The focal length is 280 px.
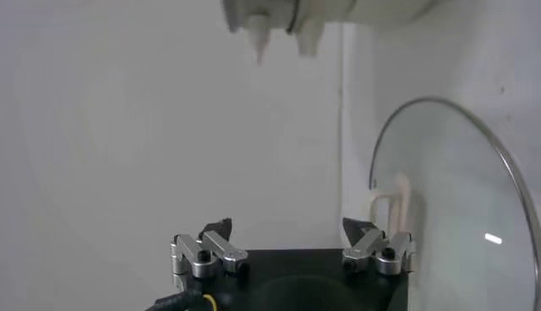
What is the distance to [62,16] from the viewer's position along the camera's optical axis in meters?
0.563

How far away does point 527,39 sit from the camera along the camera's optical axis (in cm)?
19.9

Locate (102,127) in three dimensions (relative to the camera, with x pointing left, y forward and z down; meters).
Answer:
(0.373, 0.602, -0.068)

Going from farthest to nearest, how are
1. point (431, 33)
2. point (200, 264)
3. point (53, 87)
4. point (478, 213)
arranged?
point (53, 87) → point (431, 33) → point (478, 213) → point (200, 264)

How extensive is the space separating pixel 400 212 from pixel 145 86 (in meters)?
0.547

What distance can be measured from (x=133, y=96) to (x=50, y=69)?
0.575 feet

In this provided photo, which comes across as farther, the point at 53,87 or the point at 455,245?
the point at 53,87

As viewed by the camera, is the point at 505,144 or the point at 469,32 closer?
the point at 505,144

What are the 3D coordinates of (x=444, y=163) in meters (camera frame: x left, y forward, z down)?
(-0.179, 0.289, 0.006)

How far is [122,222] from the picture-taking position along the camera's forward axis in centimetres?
63.9

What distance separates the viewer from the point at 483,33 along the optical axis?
0.233 metres

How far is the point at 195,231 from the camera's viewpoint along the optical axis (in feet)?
2.146

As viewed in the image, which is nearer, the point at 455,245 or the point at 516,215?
the point at 516,215

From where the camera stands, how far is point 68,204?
0.623 meters

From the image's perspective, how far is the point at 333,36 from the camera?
1.991 ft

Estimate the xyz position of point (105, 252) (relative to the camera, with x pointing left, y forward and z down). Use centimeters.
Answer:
(39.5, 64.8, 22.1)

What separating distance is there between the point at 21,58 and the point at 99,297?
22.00 inches

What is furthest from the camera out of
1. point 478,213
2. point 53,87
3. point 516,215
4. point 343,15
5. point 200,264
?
point 53,87

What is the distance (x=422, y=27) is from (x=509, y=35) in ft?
0.393

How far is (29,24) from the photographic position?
0.561m

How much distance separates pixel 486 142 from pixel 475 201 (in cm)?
5.4

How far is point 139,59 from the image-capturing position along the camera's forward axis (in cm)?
58.5

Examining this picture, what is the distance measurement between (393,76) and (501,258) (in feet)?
0.846
